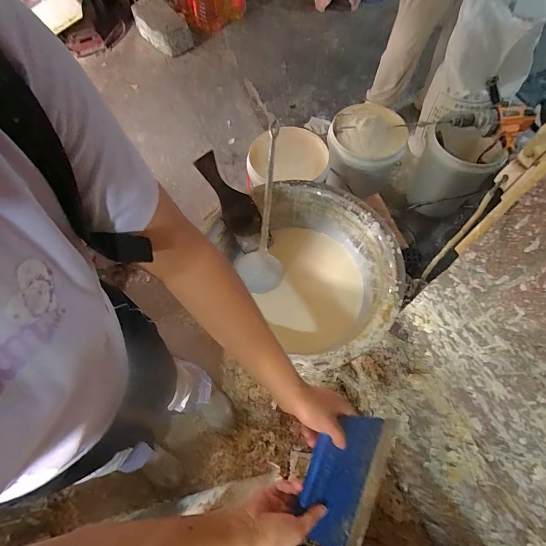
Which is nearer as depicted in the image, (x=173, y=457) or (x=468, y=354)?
(x=468, y=354)

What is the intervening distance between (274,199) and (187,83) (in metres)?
1.509

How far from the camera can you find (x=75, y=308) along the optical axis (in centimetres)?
24.7

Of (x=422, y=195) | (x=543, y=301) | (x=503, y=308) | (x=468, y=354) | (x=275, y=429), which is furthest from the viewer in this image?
(x=422, y=195)

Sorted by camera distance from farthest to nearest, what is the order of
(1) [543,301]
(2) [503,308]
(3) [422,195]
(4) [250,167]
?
(3) [422,195] > (4) [250,167] > (2) [503,308] > (1) [543,301]

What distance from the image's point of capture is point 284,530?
0.379 meters

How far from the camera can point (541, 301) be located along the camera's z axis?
0.339m

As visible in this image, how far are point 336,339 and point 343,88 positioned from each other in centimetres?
155.7

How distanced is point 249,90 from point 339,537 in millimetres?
2006

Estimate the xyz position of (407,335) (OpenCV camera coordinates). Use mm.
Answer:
(254, 119, 625)

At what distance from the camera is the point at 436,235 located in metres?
1.514

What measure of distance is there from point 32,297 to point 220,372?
106.7 centimetres

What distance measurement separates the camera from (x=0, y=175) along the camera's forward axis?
0.178 m

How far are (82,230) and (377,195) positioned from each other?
81.1 cm

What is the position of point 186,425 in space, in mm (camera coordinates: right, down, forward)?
(-301, 534, 1146)

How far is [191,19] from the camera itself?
1896 mm

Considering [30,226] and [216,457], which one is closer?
[30,226]

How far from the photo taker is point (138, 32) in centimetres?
190.9

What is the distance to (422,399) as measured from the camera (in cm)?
65.3

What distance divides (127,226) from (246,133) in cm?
159.7

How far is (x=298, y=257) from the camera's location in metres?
0.794

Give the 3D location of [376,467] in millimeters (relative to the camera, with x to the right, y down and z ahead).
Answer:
(150, 284, 476)

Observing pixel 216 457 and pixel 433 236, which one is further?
pixel 433 236
